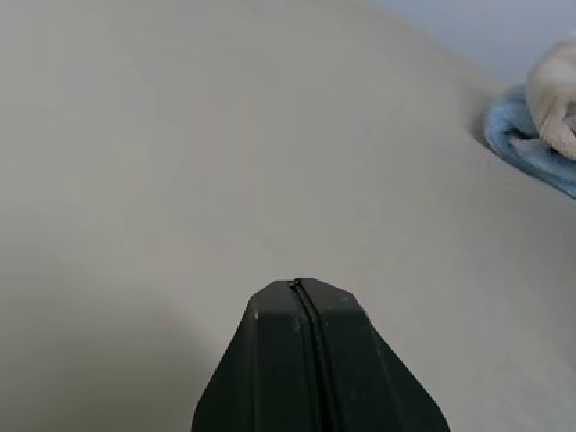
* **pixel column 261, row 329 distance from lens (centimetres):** 7.1
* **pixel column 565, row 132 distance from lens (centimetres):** 42.3
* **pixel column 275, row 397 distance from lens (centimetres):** 6.1
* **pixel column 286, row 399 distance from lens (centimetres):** 6.2
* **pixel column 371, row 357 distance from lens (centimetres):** 7.0
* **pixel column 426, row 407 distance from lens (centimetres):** 6.6
